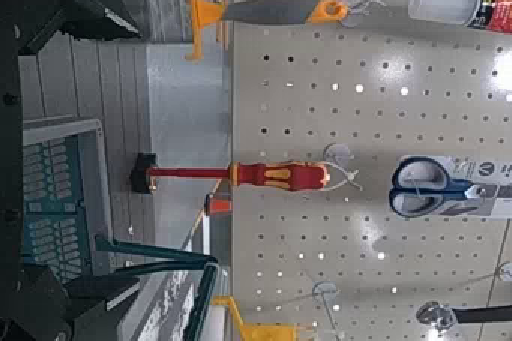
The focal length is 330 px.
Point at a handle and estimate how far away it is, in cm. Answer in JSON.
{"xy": [331, 11], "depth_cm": 31.0}
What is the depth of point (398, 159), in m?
0.430
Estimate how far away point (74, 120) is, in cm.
27.3
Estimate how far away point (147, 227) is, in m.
0.871
